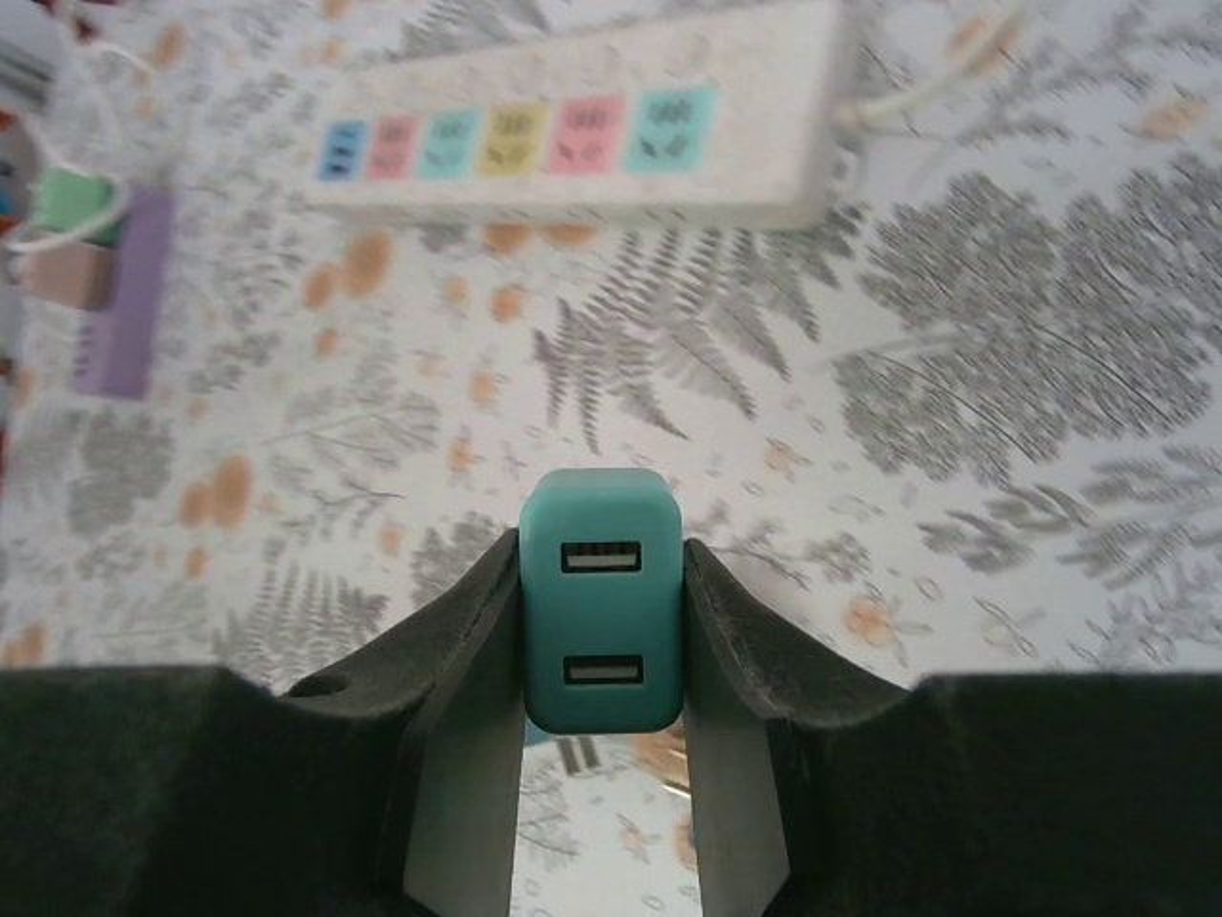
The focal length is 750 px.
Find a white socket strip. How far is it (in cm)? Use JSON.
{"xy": [680, 123], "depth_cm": 29.1}
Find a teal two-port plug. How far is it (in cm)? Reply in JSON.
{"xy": [600, 530], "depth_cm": 11.7}
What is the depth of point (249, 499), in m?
0.462
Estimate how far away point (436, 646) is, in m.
0.085
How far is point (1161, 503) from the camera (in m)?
0.218
